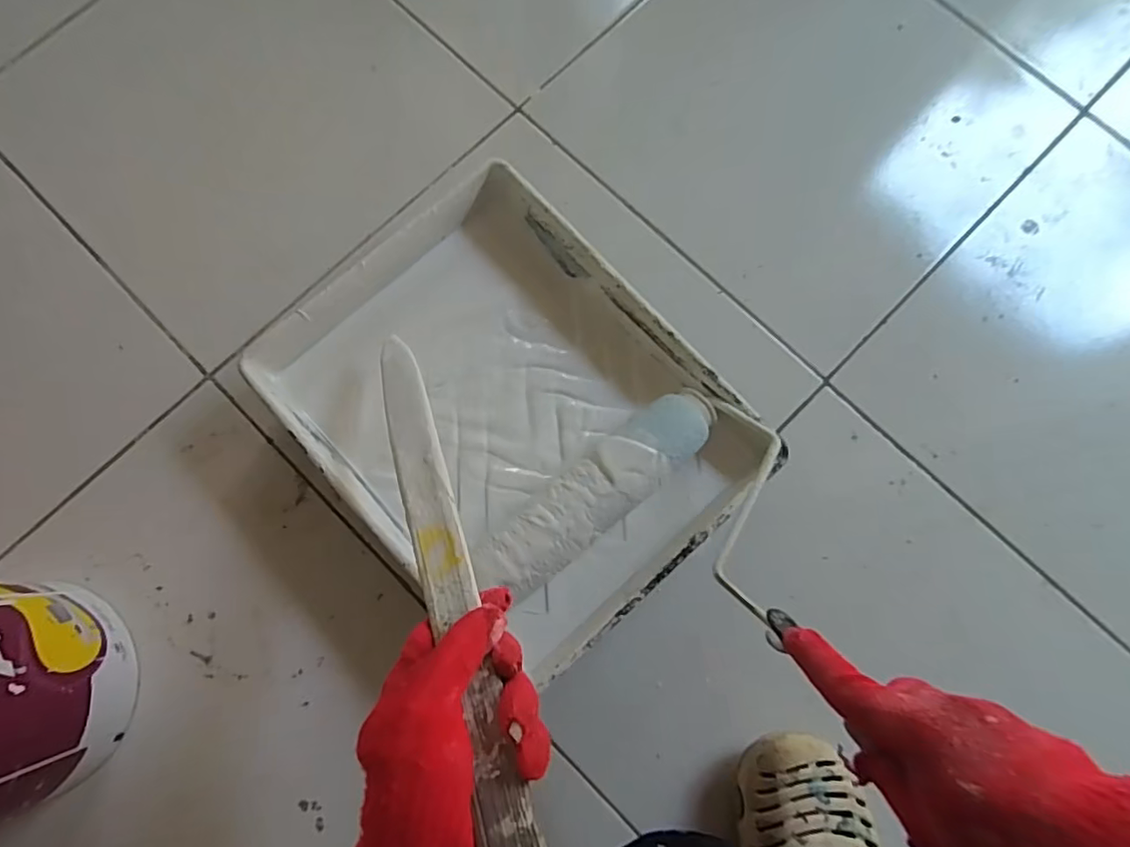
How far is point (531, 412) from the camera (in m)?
0.449
